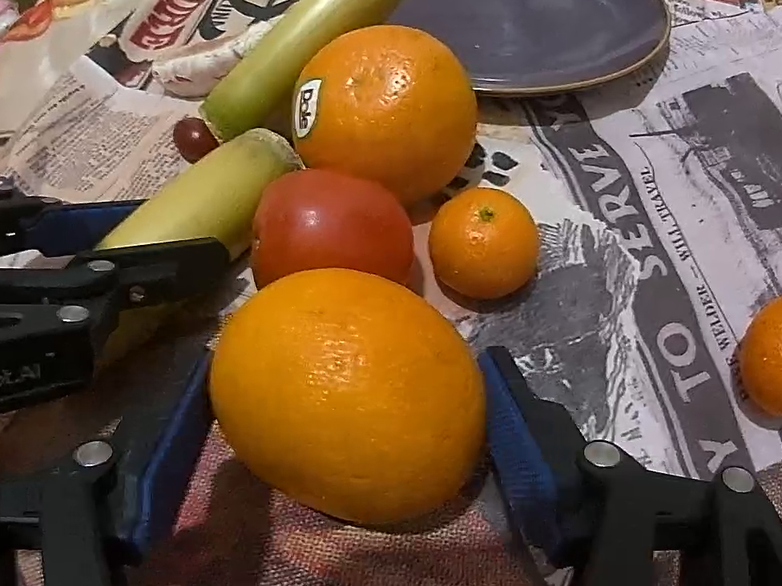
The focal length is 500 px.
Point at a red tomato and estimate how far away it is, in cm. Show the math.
Pixel: (316, 216)
Edges: (253, 229), (411, 224)
Apparent span = √((411 − 253)² + (229 − 224)²) = 158 px
Real span ≈ 4.5 cm
Depth = focal length × real span / apparent span = 500 × 4.5 / 158 = 14.2 cm
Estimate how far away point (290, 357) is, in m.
0.09
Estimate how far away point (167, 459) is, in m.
0.08
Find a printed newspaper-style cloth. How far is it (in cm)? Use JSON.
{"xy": [760, 162], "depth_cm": 15.8}
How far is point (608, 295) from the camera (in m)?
0.14
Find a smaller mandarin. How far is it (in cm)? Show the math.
Pixel: (485, 242)
Edges: (483, 188), (483, 299)
Apparent span = 299 − 188 = 111 px
Real span ≈ 3.2 cm
Depth = focal length × real span / apparent span = 500 × 3.2 / 111 = 14.4 cm
